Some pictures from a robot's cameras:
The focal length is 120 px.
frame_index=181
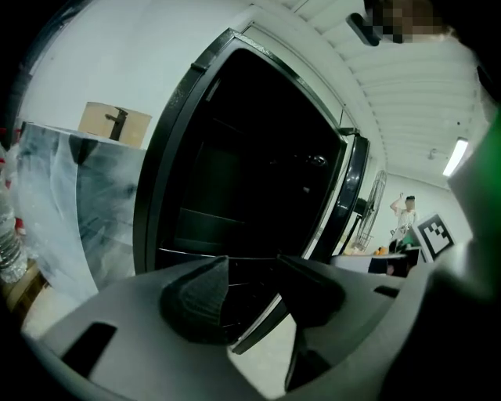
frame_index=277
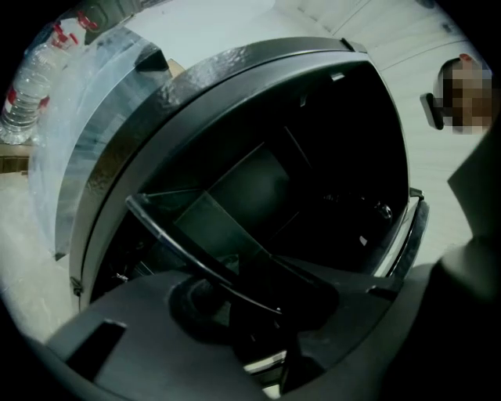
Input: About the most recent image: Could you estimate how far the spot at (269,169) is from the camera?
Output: Roughly 368 millimetres from the viewpoint.
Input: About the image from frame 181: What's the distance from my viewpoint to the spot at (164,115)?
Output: Its depth is about 98 millimetres.
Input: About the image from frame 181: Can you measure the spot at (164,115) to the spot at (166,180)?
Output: I get 75 millimetres.
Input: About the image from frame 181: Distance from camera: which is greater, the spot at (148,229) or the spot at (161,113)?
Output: The more distant is the spot at (161,113).
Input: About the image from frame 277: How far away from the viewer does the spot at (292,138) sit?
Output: Approximately 357 millimetres.
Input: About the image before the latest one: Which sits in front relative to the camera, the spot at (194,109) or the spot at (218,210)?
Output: Should be the spot at (194,109).
